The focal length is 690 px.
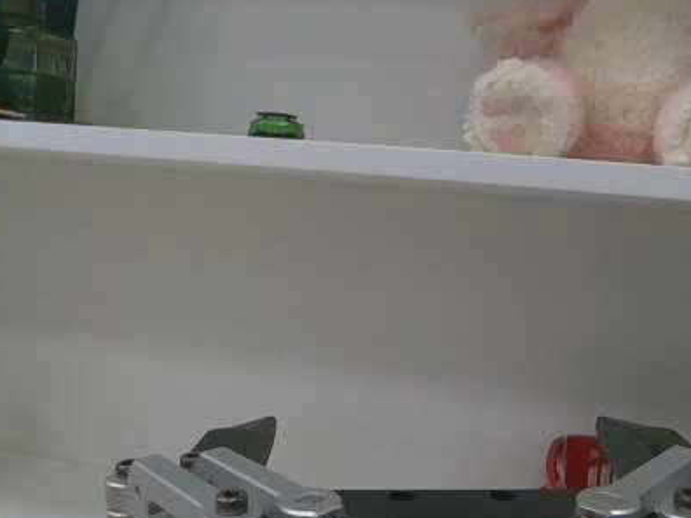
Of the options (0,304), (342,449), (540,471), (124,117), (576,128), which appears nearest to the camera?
(576,128)

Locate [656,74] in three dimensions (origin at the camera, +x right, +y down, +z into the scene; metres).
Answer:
(0.209, -0.124, 0.446)

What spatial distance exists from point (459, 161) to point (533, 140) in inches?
2.27

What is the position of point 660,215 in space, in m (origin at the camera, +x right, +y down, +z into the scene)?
(0.277, -0.039, 0.584)

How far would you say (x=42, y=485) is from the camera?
70.5 cm

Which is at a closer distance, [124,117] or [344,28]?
[344,28]

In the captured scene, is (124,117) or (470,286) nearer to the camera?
(470,286)

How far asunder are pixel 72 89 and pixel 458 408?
45.6cm

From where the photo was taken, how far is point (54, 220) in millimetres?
754

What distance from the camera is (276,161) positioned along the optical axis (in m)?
0.428

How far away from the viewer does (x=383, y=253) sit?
25.82 inches

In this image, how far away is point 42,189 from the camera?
0.756 meters

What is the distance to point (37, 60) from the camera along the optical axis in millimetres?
596

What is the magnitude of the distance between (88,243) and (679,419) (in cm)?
61.1

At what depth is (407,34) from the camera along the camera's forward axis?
2.088 feet

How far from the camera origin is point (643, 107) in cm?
44.7

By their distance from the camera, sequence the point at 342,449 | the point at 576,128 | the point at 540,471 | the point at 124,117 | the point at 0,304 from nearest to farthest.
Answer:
the point at 576,128 → the point at 540,471 → the point at 342,449 → the point at 124,117 → the point at 0,304

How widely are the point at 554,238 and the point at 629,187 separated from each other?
0.242 meters

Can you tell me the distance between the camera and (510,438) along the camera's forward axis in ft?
2.071

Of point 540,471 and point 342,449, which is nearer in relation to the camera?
point 540,471

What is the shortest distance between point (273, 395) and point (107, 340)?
19.2cm

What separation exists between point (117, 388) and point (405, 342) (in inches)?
12.46

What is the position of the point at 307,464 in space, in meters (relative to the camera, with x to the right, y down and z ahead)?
(-0.037, 0.206, 0.689)
